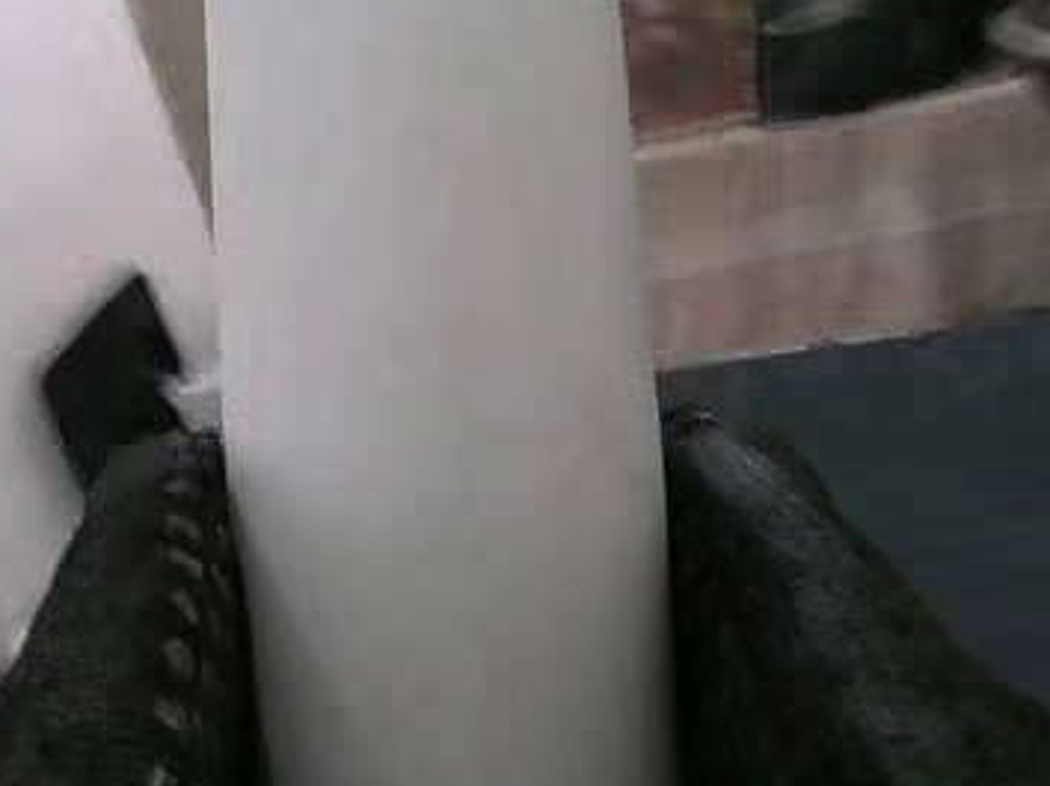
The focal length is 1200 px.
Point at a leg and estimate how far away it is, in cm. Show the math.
Position in the image: (434, 479)
Endpoints: (227, 455), (657, 435)
Size in the image = √((657 - 227)² + (455 - 435)²) = 430 px
True size ≈ 2.9 cm
Distance from the camera = focal length × true size / size in the image = 1200 × 2.9 / 430 = 8.1 cm
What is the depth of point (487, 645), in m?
0.07
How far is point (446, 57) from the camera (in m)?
0.07
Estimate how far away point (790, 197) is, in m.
1.01
